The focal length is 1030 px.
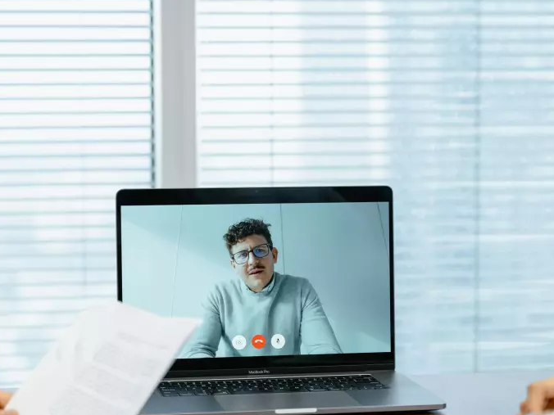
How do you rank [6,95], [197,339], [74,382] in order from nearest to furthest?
1. [74,382]
2. [197,339]
3. [6,95]

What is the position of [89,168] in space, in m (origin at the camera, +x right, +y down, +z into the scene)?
(-0.46, -0.10, 2.54)

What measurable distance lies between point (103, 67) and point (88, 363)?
1502 millimetres

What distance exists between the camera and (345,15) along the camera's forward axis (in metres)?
2.62

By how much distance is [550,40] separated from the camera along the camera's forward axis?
2726 mm

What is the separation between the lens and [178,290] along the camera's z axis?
1.65 metres

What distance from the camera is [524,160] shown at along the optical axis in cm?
272

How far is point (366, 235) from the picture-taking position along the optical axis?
174 centimetres

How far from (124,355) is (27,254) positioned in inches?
57.1

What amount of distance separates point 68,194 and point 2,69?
34 cm

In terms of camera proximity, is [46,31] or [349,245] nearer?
[349,245]

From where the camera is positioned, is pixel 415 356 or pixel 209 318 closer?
pixel 209 318

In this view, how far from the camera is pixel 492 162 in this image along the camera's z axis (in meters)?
2.71

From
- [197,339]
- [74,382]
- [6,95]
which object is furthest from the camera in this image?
[6,95]

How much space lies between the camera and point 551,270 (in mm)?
2742

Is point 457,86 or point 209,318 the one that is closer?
point 209,318

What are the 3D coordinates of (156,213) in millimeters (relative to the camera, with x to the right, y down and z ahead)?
(-197, 9, 1681)

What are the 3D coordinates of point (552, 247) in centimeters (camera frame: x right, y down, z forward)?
(72, 11, 274)

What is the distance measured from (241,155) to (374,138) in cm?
34

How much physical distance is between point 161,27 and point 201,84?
17cm

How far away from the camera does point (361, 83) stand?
2.64 meters

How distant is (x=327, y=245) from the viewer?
1.70 meters

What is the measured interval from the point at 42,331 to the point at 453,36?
128 cm
